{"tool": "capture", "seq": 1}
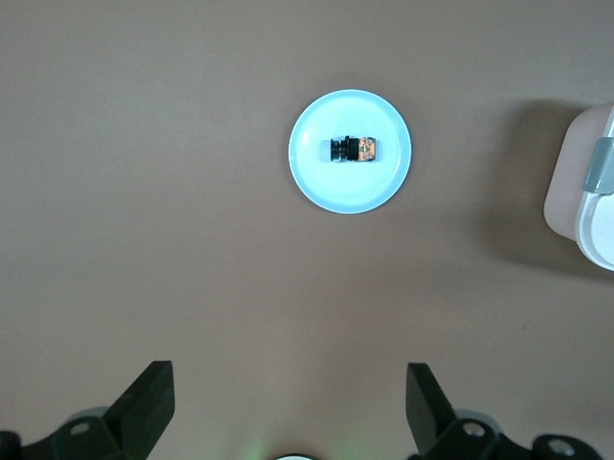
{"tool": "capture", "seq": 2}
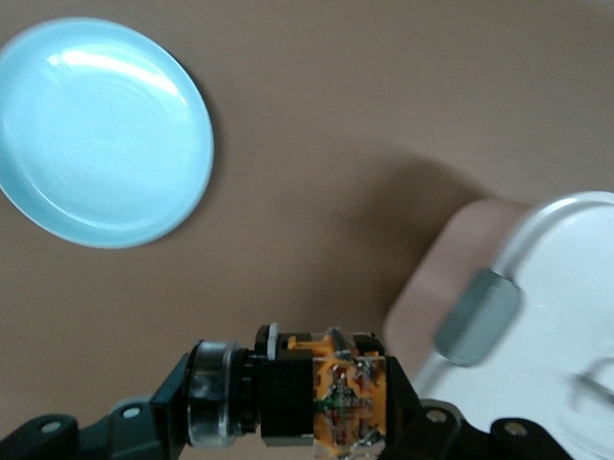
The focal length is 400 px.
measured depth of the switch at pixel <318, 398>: 12.5 centimetres
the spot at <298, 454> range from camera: 44.8 centimetres
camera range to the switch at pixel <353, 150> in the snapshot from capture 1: 59.2 centimetres
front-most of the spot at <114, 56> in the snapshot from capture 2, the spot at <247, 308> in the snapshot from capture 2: the spot at <114, 56> in the snapshot from capture 2
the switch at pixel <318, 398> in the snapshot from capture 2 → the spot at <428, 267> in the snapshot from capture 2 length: 29.0 centimetres
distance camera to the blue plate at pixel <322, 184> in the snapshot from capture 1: 62.6 centimetres
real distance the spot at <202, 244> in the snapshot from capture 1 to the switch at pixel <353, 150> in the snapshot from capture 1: 29.2 centimetres
